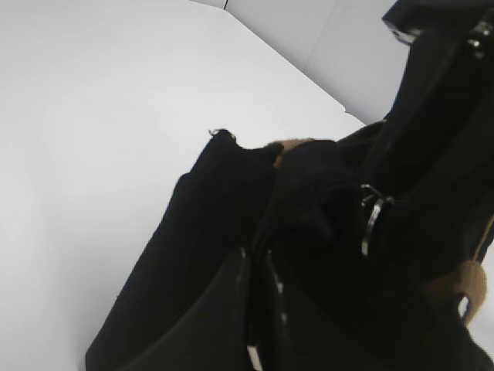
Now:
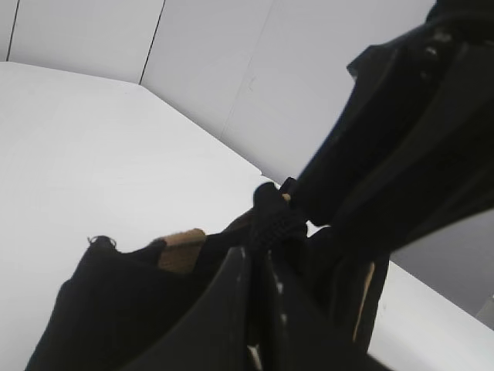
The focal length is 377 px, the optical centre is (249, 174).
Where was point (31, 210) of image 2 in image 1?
[127, 124]
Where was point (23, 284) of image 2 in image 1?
[122, 189]
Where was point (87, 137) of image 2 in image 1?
[175, 59]
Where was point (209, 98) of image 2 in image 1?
[296, 26]
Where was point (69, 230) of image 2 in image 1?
[160, 146]
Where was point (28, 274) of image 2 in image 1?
[126, 182]
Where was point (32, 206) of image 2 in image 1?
[128, 121]
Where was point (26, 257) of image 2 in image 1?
[124, 166]
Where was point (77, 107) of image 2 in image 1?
[166, 29]
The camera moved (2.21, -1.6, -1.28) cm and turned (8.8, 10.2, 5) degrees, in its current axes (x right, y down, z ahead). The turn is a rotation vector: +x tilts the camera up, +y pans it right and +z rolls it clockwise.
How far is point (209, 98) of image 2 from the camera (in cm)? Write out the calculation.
Same point in image 1: (296, 26)
Lens distortion: small
Without the rotation = (296, 26) rotated by (-8.8, -10.2, -5) degrees = (218, 89)
Shift in x = 218 - 209 = 9 px, too small to triangulate
Estimated depth ≈ 89.7 cm
